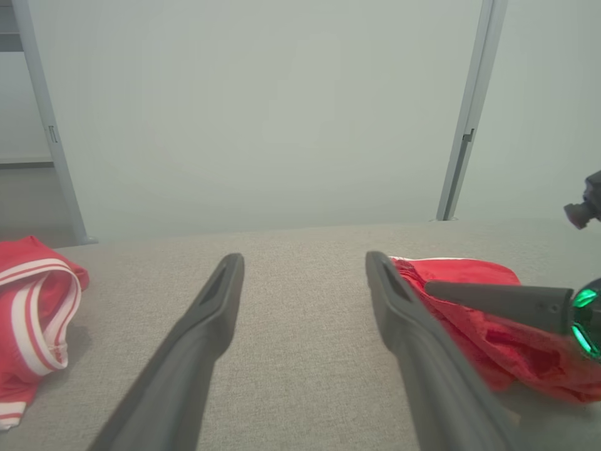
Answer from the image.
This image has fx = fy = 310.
The estimated depth of the point at (14,319) from the camera is 0.21 m.
Seen from the camera, the point at (350,358) lies at a depth of 0.26 m.
The point at (110,93) lies at roughly 0.65 m from the camera.
A straight line from the point at (350,358) to the point at (354,157) would be 0.62 m long.
Ranking the point at (207,20) and the point at (354,157) by depth, the farther comes out as the point at (354,157).
The point at (437,181) sits 0.87 m from the camera.
